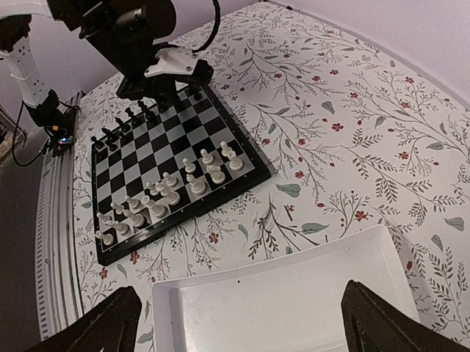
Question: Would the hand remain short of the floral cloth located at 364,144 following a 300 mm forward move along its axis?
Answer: No

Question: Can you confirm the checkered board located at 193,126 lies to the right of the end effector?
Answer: No

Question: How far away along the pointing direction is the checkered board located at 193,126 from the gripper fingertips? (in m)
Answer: 0.341

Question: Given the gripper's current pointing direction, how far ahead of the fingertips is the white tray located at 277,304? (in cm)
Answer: 9.6

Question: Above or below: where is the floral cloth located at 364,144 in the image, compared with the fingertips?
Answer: Above

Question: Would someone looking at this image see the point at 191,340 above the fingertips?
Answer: No

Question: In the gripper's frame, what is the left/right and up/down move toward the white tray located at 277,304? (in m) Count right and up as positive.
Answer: 0.044, -0.142

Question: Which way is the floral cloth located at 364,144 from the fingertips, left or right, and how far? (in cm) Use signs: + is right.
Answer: 18.0

